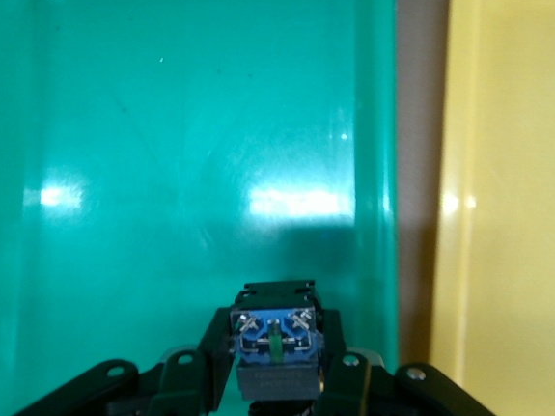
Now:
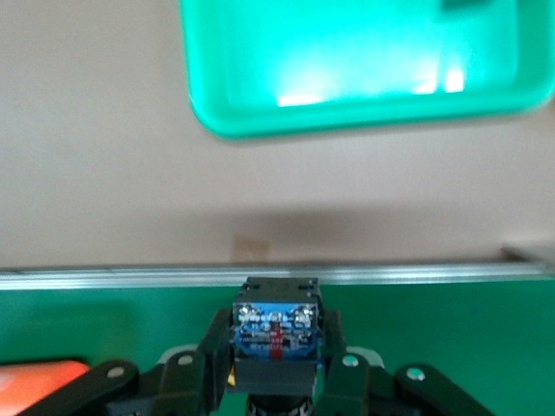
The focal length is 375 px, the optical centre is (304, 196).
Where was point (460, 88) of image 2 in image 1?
out of view
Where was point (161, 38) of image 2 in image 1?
out of view
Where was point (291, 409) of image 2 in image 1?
moved
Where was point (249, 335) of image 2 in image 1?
moved
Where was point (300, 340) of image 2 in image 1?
moved
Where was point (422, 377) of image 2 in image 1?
on the gripper
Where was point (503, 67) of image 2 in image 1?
out of view
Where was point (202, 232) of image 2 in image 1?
out of view
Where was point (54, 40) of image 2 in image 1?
out of view
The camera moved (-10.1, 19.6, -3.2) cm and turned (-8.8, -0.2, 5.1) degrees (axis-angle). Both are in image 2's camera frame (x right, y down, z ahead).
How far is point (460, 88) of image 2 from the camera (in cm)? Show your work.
In image 1: out of view, so can't triangulate
Estimated depth: about 26.4 cm
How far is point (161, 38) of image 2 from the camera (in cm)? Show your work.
In image 1: out of view, so can't triangulate
Estimated depth: about 28.4 cm
